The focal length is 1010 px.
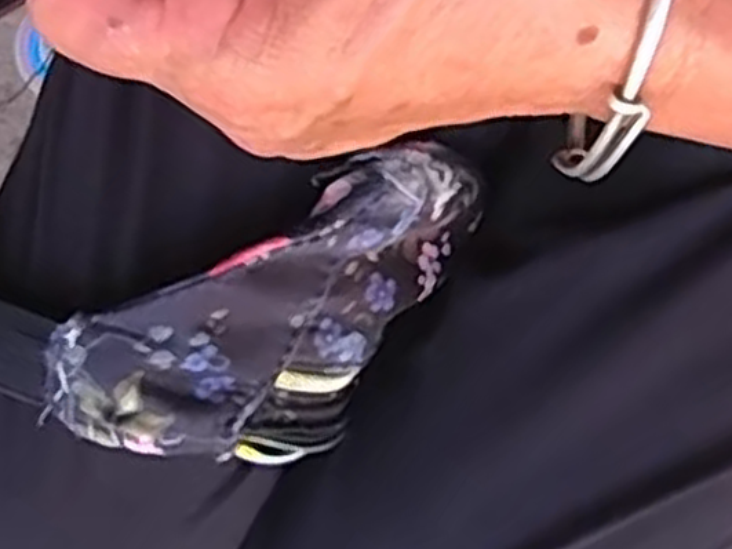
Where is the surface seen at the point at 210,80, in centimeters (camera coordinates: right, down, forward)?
(-2.9, -3.7, 18.6)

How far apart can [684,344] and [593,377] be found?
2.6 cm

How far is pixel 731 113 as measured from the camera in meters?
0.196

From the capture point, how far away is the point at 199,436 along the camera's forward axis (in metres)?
0.266

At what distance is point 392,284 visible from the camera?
0.989 ft

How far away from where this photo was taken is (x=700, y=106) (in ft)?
0.645

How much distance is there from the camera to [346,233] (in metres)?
0.267

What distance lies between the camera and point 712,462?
0.285 m

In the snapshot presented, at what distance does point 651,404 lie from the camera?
11.18 inches

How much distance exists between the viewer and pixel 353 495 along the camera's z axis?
1.005ft

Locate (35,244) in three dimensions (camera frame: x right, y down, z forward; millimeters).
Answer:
(-95, -9, 285)

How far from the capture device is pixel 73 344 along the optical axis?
25.8cm

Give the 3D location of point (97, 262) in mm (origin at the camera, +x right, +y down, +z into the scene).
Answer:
(-73, -4, 270)
